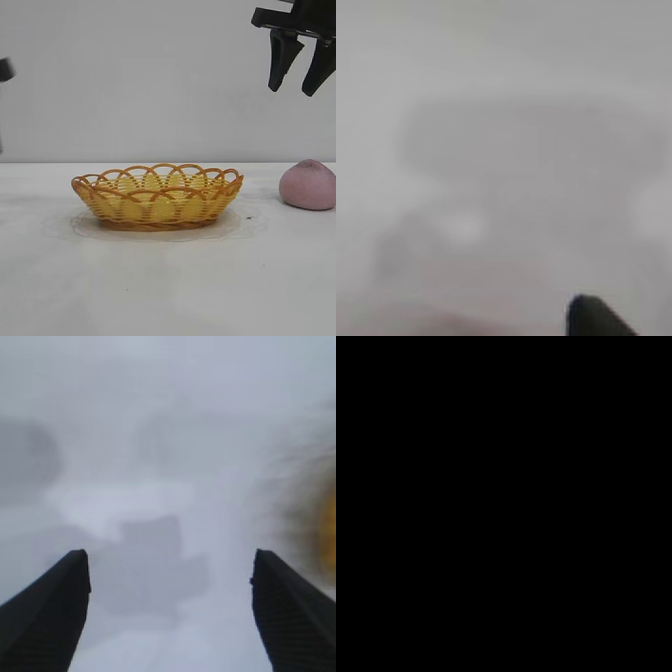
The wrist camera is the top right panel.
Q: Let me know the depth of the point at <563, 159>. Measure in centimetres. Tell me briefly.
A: From the viewpoint of this photo, the point at <563, 159> is 24.8 centimetres away.
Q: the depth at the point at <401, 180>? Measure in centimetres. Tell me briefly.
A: The estimated depth of the point at <401, 180> from the camera is 25.0 centimetres.
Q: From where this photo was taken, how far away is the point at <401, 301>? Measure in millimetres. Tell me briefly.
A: The point at <401, 301> appears at a camera distance of 247 millimetres.
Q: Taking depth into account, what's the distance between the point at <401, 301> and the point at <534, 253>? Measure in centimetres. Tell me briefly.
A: Measured point to point, the point at <401, 301> and the point at <534, 253> are 4.5 centimetres apart.
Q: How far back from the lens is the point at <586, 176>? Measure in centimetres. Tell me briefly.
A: In camera coordinates, the point at <586, 176> has a depth of 24.7 centimetres.
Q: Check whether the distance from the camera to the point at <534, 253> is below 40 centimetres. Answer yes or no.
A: yes
